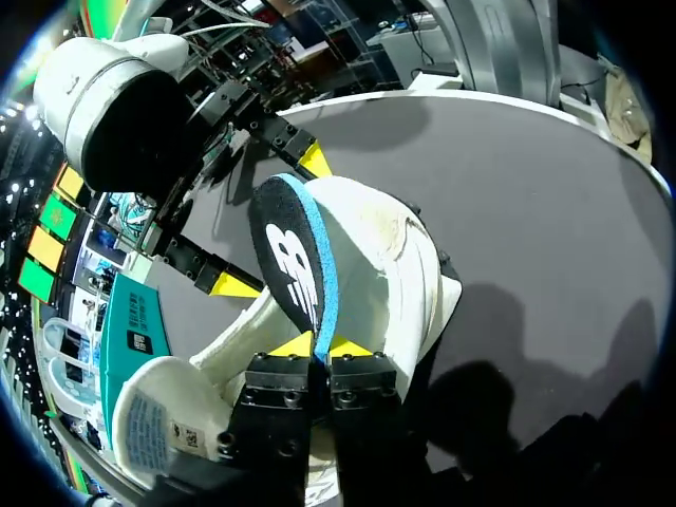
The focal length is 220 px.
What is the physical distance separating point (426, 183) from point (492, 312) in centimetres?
13.6

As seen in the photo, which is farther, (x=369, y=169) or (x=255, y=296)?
(x=369, y=169)

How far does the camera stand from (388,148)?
9.79 inches

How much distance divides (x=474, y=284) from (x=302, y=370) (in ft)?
0.449

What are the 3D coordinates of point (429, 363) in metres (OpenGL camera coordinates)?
(0.071, -0.079, -0.133)

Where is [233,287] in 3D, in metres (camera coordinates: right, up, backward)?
(-0.065, -0.024, -0.142)

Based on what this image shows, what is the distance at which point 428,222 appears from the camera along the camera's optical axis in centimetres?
18.2

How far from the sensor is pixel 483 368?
110mm

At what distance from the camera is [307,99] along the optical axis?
245.8 centimetres

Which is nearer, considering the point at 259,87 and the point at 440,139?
the point at 440,139

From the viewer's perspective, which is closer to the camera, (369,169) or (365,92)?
(369,169)

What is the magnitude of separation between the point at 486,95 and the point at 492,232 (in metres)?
0.239

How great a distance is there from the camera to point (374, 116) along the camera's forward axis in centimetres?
29.9

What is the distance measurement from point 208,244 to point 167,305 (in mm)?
201

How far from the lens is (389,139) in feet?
0.837

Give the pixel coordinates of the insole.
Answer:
(287,267)

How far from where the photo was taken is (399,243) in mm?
103

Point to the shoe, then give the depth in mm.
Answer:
(393, 248), 103 mm

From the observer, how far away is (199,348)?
0.922ft
